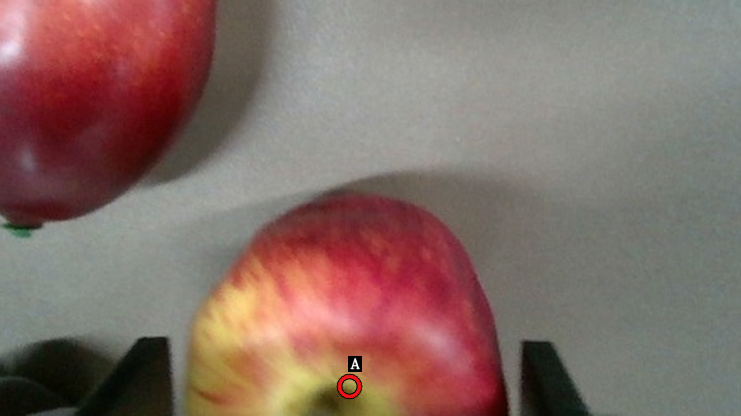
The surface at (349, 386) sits 44 mm from the gripper's fingertips.
